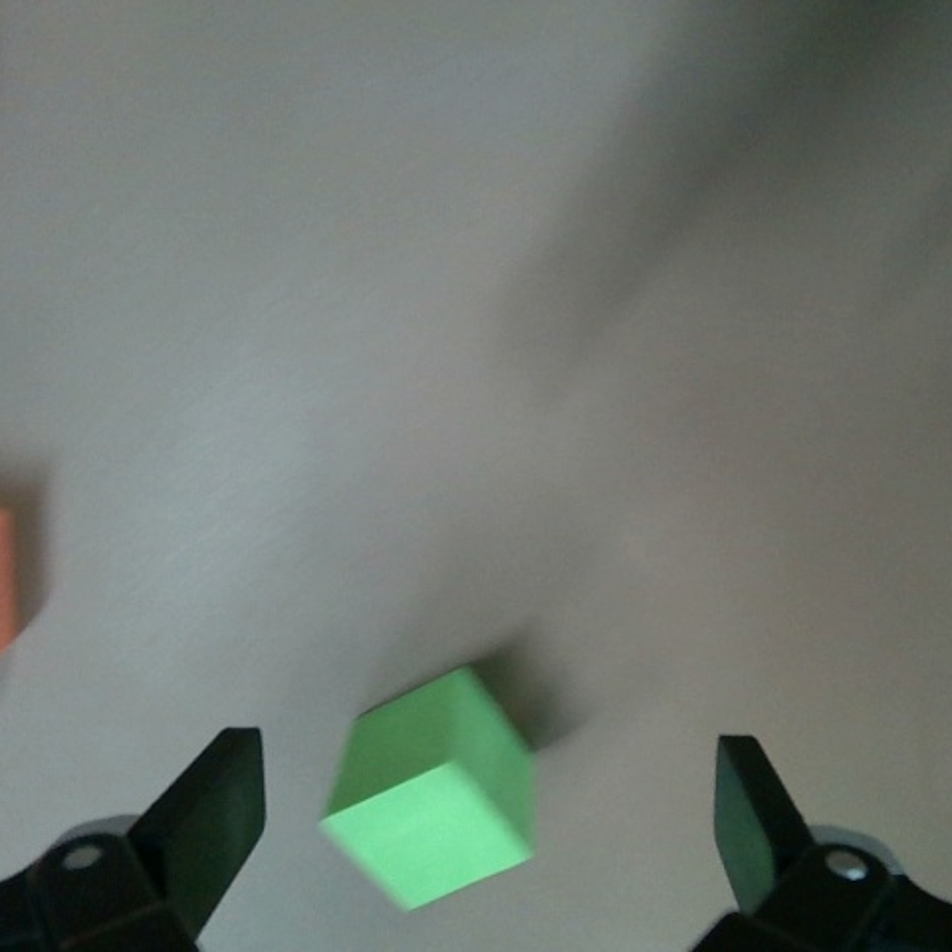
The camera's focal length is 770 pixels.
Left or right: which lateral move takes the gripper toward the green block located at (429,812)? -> Left
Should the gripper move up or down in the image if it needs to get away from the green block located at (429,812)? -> Up
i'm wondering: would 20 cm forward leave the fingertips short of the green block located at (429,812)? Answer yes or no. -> No
